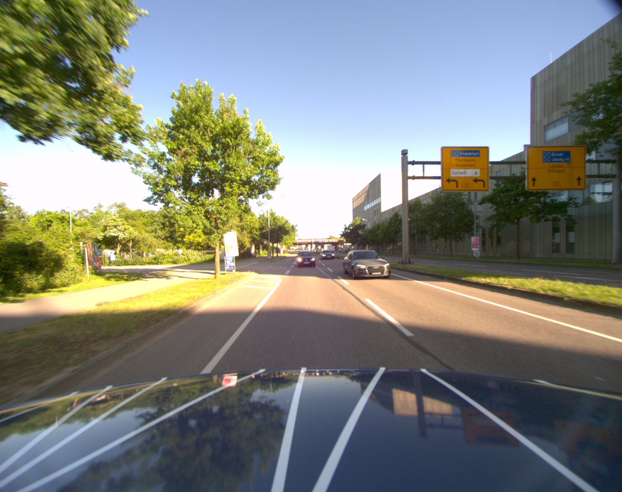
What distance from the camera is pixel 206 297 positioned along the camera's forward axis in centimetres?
771

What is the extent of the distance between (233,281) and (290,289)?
3.62 metres

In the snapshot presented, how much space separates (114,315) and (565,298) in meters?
11.6

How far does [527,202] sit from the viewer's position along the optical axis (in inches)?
888

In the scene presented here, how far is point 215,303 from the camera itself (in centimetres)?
743

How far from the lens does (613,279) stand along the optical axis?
37.4 ft

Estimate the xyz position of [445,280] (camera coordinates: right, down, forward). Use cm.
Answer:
(570, 148, 1004)

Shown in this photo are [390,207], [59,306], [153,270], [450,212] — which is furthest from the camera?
[390,207]

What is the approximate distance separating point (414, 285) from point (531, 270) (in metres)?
11.5

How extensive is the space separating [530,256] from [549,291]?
3027 centimetres

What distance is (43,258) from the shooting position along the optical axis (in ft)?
34.4

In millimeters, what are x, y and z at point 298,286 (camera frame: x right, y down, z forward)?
(-606, 1854, 10661)

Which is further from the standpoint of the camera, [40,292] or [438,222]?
[438,222]

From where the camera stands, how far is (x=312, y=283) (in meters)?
11.3

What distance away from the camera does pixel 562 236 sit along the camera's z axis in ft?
85.1

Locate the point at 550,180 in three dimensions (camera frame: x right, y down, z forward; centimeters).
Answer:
(1601, -433, 1618)

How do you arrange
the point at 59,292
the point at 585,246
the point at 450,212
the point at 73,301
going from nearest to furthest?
the point at 73,301, the point at 59,292, the point at 585,246, the point at 450,212

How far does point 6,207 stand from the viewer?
9807 millimetres

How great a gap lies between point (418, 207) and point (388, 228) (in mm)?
10850

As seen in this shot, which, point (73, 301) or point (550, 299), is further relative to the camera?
point (73, 301)

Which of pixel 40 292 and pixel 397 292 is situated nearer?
pixel 397 292

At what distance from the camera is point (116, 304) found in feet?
24.2

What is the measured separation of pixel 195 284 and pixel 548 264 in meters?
26.7
